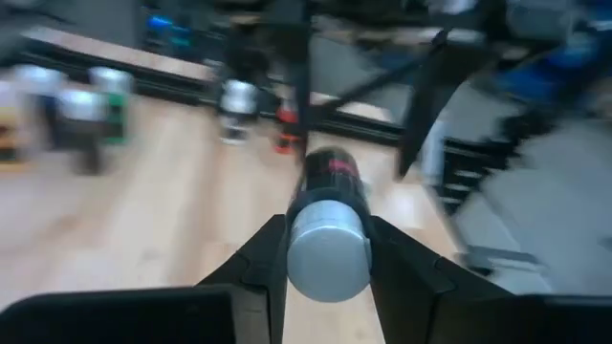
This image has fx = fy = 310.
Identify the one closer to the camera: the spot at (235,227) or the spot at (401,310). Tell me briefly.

The spot at (401,310) is nearer.

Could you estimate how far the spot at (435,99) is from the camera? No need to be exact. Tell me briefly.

Close to 19cm.

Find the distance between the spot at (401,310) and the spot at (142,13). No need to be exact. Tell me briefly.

I get 259cm.

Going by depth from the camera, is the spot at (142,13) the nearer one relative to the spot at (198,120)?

No.

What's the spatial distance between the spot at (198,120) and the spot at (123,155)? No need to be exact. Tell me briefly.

About 14cm apart.

